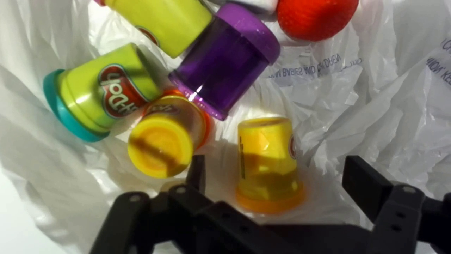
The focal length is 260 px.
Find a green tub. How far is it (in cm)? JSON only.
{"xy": [84, 95], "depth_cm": 14.5}
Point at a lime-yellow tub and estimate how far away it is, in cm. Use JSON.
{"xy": [172, 24], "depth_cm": 13.6}
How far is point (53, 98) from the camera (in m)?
0.143
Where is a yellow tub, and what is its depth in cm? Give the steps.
Position in the image: (266, 158)
Edges: (239, 168), (296, 162)
Size in pixels = √((296 − 239)² + (168 − 162)²) = 57 px
True size ≈ 4.0 cm
Distance from the camera = focal length × true size / size in pixels = 260 × 4.0 / 57 = 18.2 cm
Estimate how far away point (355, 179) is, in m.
0.146
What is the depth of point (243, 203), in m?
0.182
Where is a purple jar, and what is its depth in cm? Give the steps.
Position in the image: (226, 63)
Edges: (196, 94), (260, 20)
Size in pixels = √((260 − 196)² + (94 − 20)²) = 98 px
True size ≈ 5.2 cm
Distance from the camera = focal length × true size / size in pixels = 260 × 5.2 / 98 = 13.8 cm
